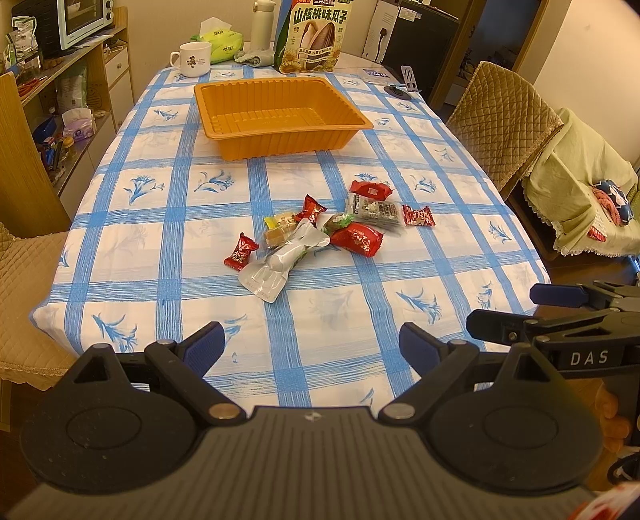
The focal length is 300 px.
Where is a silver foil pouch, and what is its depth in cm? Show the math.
Position in the image: (282, 256)
Edge pixels: (250, 292), (313, 226)
Size in pixels = √((313 - 250)² + (292 - 226)²) = 91 px
Physical size ≈ 10.9 cm
Distance = focal length · physical size / size in pixels = 300 · 10.9 / 91 = 35.9 cm
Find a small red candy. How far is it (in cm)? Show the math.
Position in the image: (239, 251)
Edge pixels: (232, 268), (250, 238)
Size in pixels = √((250 - 232)² + (268 - 238)²) = 35 px
Physical size ≈ 4.0 cm
Distance = focal length · physical size / size in pixels = 300 · 4.0 / 35 = 34.3 cm
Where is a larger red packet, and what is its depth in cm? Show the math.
Position in the image: (357, 239)
Edge pixels: (337, 230), (379, 247)
Size in pixels = √((379 - 337)² + (247 - 230)²) = 45 px
Physical size ≈ 5.6 cm
Distance = focal length · physical size / size in pixels = 300 · 5.6 / 45 = 37.3 cm
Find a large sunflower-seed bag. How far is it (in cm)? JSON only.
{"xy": [314, 36], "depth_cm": 64.7}
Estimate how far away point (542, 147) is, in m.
0.774
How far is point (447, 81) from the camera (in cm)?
248.3
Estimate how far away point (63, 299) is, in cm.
26.1
